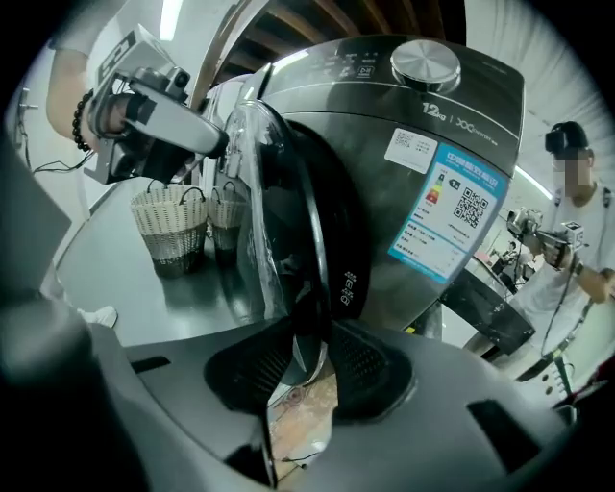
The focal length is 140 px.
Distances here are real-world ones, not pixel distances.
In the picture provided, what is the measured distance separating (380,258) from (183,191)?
3.618ft

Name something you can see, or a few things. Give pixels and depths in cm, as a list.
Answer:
- washing machine [413,193]: 10.4 cm

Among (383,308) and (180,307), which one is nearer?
(383,308)

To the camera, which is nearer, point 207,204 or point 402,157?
point 402,157

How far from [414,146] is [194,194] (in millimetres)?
774

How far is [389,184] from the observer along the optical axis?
11.5 centimetres

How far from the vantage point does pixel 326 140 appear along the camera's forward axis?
0.140 m

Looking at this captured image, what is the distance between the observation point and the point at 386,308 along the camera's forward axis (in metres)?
0.142

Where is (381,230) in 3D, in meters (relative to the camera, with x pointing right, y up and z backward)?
(0.069, 0.014, -0.129)

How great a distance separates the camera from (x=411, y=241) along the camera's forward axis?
113 mm

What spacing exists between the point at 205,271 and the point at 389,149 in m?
0.959

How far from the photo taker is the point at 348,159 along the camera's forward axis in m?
0.134

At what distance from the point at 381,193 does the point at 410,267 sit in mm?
74

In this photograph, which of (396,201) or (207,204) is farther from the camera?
(207,204)

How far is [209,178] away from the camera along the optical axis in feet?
2.173

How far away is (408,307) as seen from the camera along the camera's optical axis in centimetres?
12.7

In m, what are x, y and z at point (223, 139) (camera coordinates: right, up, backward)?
(-0.066, 0.082, -0.090)

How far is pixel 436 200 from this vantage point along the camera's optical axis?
3.69 inches
